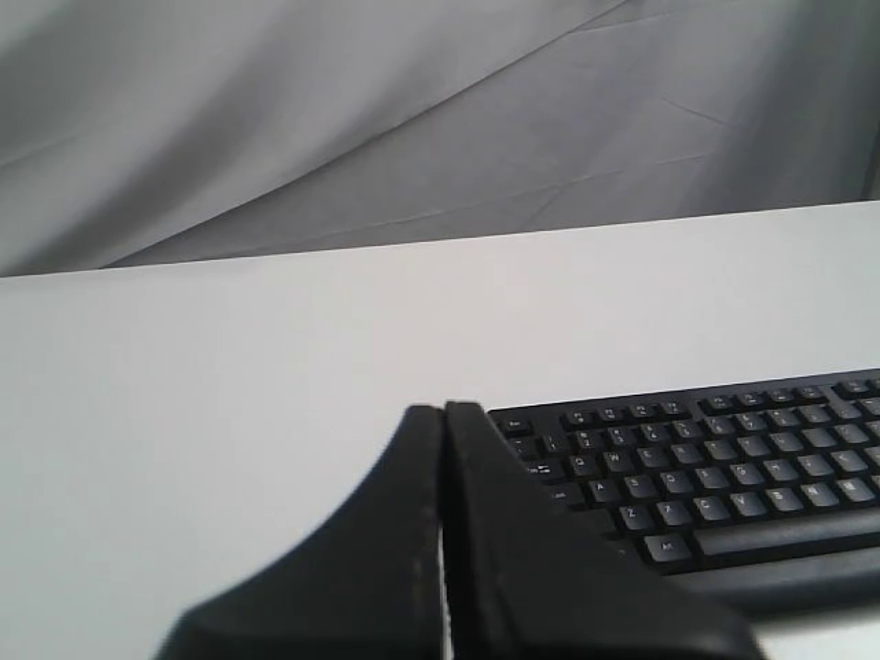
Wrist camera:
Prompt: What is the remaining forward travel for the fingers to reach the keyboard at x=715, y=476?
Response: 18.9 cm

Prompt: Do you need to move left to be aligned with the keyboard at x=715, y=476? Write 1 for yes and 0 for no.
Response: 0

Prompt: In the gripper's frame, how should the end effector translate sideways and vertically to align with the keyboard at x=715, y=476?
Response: right: 13.8 cm / down: 13.1 cm

